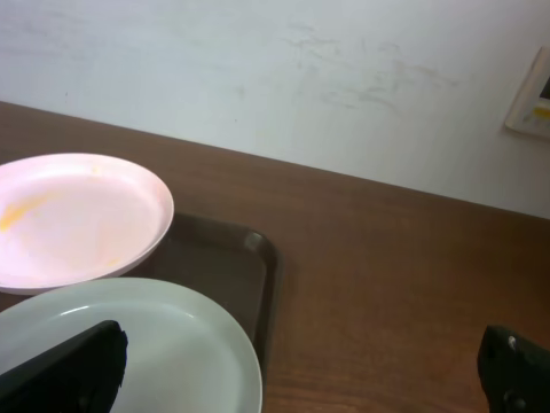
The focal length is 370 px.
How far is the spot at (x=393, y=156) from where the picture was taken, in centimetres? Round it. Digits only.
61
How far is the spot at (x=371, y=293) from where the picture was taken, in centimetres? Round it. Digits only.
37
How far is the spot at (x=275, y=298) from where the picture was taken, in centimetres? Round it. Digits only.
34
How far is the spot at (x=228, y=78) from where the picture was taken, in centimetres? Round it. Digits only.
56
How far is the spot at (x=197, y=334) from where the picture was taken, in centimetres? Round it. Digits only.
28
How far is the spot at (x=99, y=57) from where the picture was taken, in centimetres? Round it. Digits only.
56
